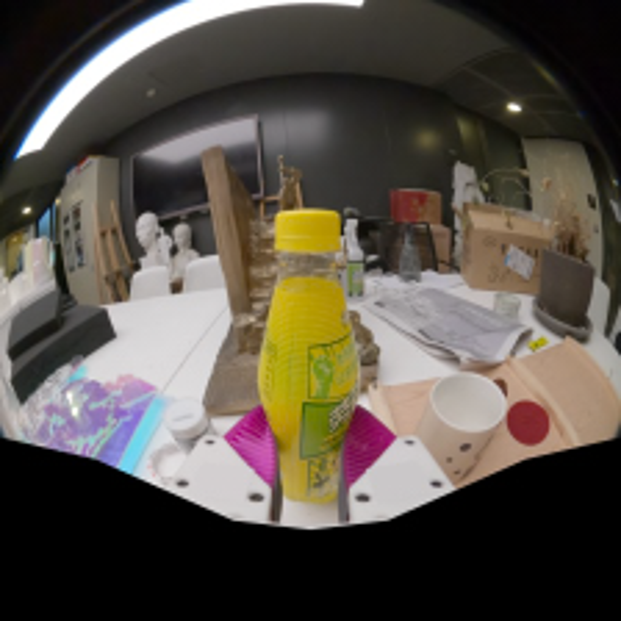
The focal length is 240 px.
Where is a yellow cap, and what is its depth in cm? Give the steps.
Location: (298, 228)
Endpoints: (275, 230), (339, 230)
Size in pixels = 339 - 275 = 64 px
Physical size: about 2.7 cm
Distance from the camera = focal length * physical size / size in pixels = 240 * 2.7 / 64 = 10.1 cm
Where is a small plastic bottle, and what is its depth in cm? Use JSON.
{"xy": [408, 261], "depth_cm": 77.6}
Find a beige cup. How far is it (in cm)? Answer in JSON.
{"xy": [461, 414], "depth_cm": 21.5}
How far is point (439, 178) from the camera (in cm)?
208.2
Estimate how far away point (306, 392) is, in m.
0.101
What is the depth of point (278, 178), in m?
2.058
